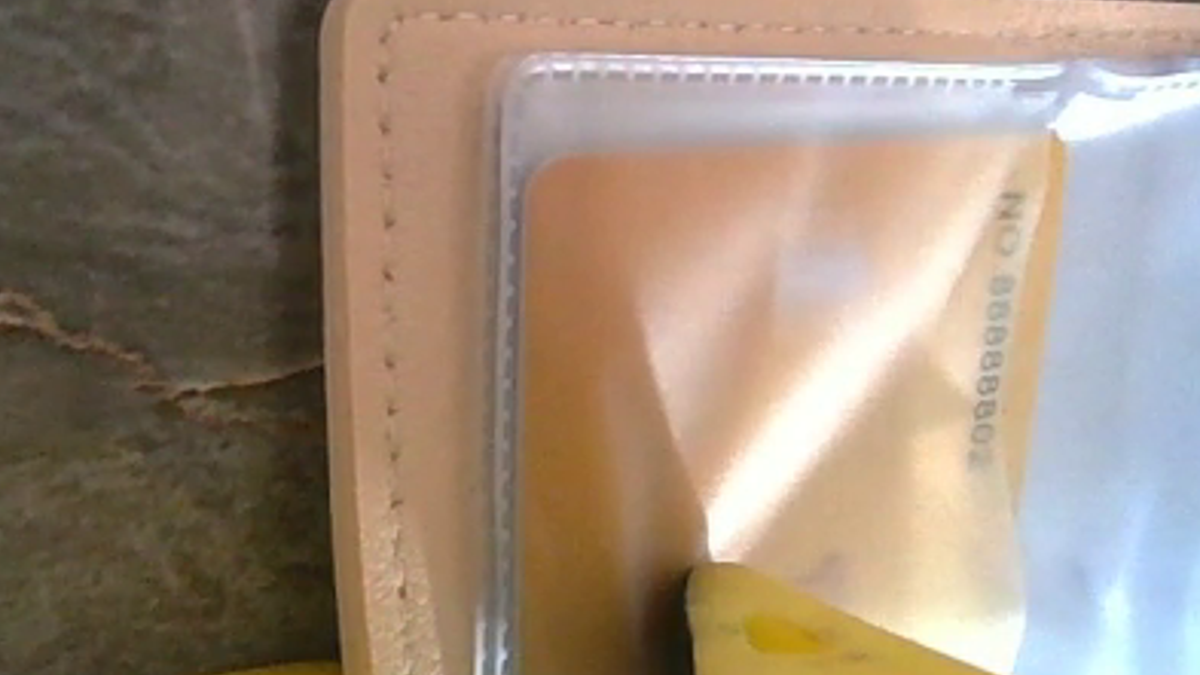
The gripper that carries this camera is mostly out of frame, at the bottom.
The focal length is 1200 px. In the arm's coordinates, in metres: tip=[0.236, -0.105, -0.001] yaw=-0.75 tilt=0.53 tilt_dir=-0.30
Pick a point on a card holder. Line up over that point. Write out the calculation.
Card holder: pixel (413, 380)
Spot straight below the gripper: (525, 642)
Error right in the picture ≈ -0.009 m
Error up in the picture ≈ 0.024 m
Picture right, in the arm's axes = (cos(yaw), sin(yaw)) = (cos(-0.75), sin(-0.75)) = (0.732, -0.682)
Picture up, in the arm's axes = (-sin(yaw), cos(yaw)) = (0.682, 0.732)
Move = error right × picture right + error up × picture up = -0.009 × (0.732, -0.682) + 0.024 × (0.682, 0.732) = (0.010, 0.024) m
Target = tip + move = (0.236, -0.105) + (0.010, 0.024) = (0.246, -0.081) m
Length of the move = √(0.010² + 0.024²) = 0.026 m
Already lined up (within 0.02 m)? 0.026 ≥ 0.02, so no
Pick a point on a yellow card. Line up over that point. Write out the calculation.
Yellow card: pixel (770, 319)
Spot straight below the gripper: (525, 642)
Error right in the picture ≈ 0.020 m
Error up in the picture ≈ 0.024 m
Picture right, in the arm's axes = (cos(yaw), sin(yaw)) = (cos(-0.75), sin(-0.75)) = (0.732, -0.682)
Picture up, in the arm's axes = (-sin(yaw), cos(yaw)) = (0.682, 0.732)
Move = error right × picture right + error up × picture up = 0.020 × (0.732, -0.682) + 0.024 × (0.682, 0.732) = (0.031, 0.004) m
Target = tip + move = (0.236, -0.105) + (0.031, 0.004) = (0.267, -0.101) m
Length of the move = √(0.031² + 0.004²) = 0.031 m
Already lined up (within 0.02 m)? 0.031 ≥ 0.02, so no
